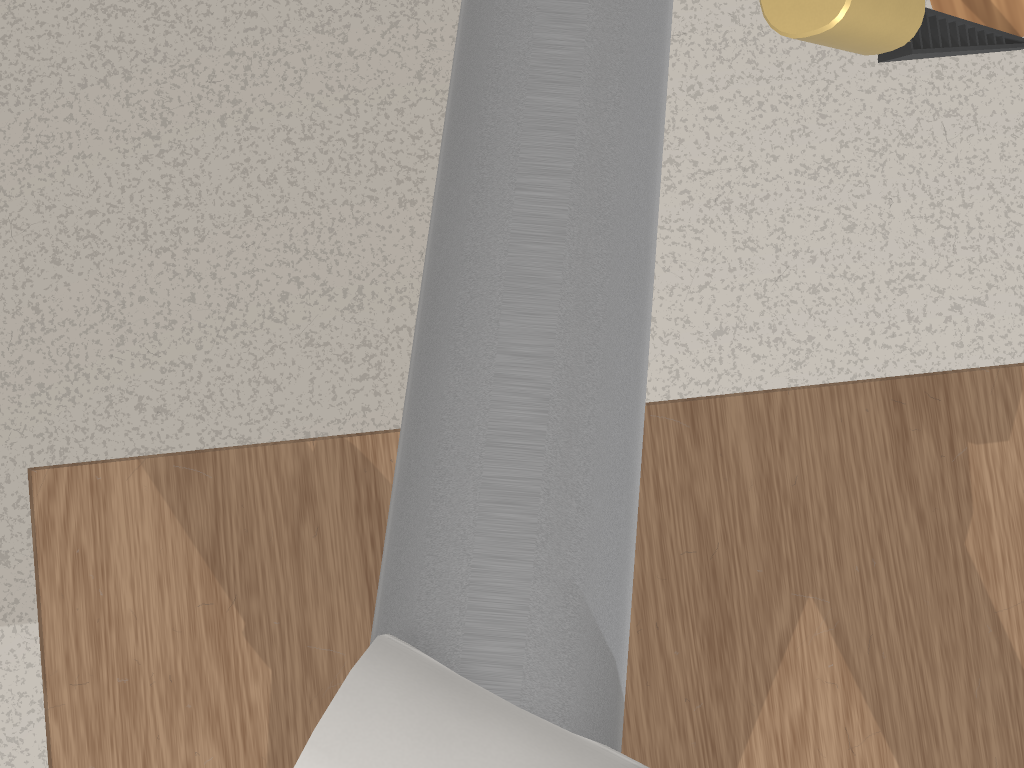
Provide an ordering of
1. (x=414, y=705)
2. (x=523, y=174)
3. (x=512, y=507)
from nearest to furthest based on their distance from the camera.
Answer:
(x=414, y=705) < (x=512, y=507) < (x=523, y=174)

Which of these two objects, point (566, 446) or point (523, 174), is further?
point (523, 174)

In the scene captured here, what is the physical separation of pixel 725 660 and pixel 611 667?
2.200 ft

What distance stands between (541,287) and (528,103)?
6.5cm

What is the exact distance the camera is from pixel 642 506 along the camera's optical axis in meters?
1.332

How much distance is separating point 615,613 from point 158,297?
5.540 ft

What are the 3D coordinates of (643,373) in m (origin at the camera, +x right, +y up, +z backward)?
(0.032, 0.003, -0.721)

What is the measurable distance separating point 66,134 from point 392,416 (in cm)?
35.1

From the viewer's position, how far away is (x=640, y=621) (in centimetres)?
131.9

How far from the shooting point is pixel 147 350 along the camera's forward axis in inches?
90.80

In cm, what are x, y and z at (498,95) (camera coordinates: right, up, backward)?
(-0.3, 7.4, -75.6)

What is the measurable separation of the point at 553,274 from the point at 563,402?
4.0 centimetres

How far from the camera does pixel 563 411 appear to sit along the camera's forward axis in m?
0.682

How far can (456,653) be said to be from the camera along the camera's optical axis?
634 mm

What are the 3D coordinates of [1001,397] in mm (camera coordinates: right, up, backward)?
(224, -6, -1347)

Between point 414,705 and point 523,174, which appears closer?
point 414,705

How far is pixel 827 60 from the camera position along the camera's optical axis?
2.375 m

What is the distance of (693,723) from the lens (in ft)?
4.287

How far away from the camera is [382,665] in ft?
2.023

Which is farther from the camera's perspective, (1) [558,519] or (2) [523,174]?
(2) [523,174]

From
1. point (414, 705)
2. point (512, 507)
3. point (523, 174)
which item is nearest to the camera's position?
point (414, 705)

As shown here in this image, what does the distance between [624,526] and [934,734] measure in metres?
0.660

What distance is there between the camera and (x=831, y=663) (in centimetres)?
131.4
